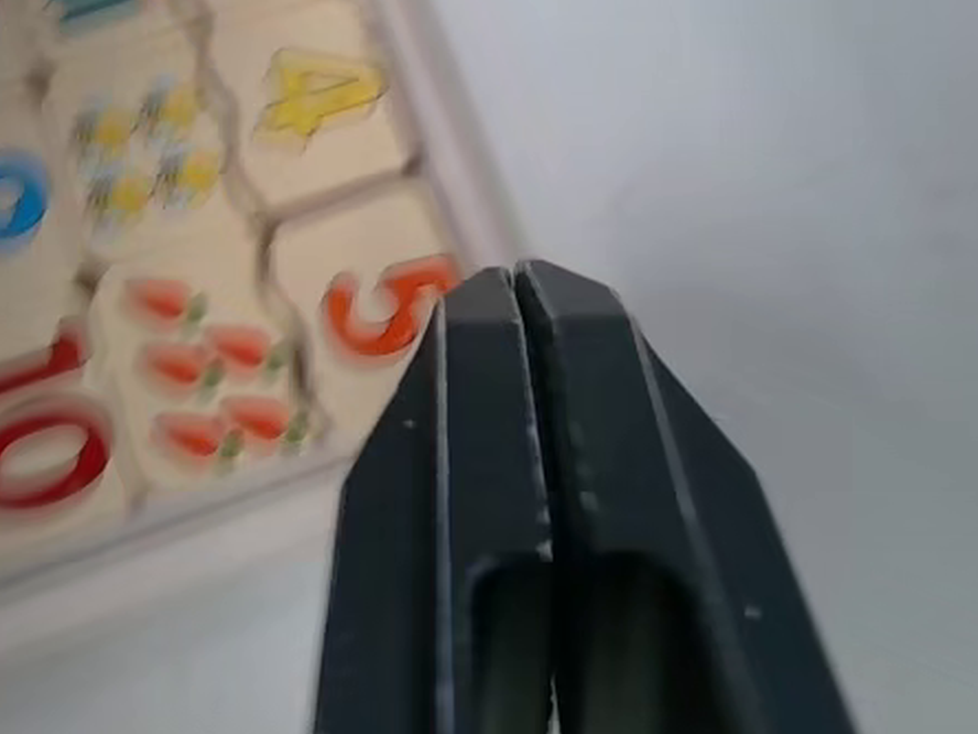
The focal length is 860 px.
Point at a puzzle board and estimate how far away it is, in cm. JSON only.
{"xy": [89, 250], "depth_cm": 13.3}
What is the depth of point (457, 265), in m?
0.134
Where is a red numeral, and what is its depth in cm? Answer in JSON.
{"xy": [417, 278], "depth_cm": 13.3}
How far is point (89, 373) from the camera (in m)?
0.128
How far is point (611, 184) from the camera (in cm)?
13.9
